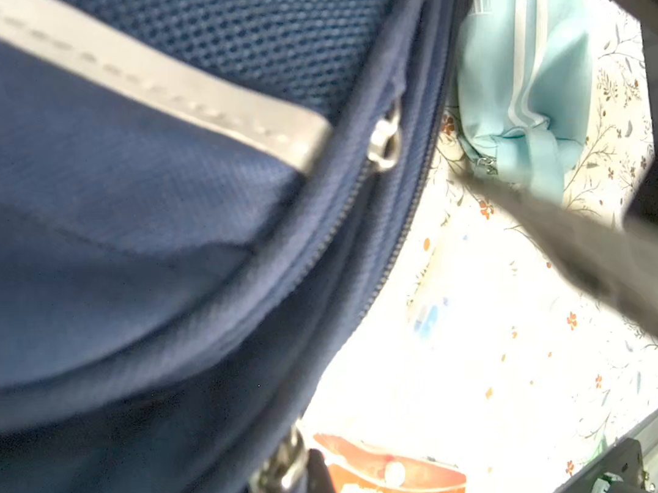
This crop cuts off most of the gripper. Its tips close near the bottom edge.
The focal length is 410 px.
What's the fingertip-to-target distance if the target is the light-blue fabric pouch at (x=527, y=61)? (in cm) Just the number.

32.0

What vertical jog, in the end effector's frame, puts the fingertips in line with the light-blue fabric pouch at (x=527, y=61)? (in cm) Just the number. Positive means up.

6.0

